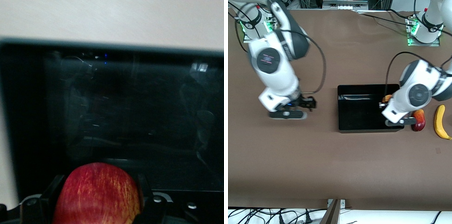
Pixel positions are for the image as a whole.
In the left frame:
Has point [128, 140] got more than 50 centimetres of space between it and the camera?
Answer: No.
what is distance of the apple seen at [97, 194] to the camera
Measure in cm.
Answer: The camera's distance to the apple seen at [97, 194] comes out to 11.5 centimetres.
How far is point [144, 30] from me, looking through this camera? Measure in cm.
Answer: The range from the camera to point [144, 30] is 22.6 centimetres.
Estimate the distance that separates the apple seen at [97, 194] and point [185, 195]. Measure in cm.
Answer: distance from the apple seen at [97, 194] to point [185, 195] is roughly 25.5 centimetres
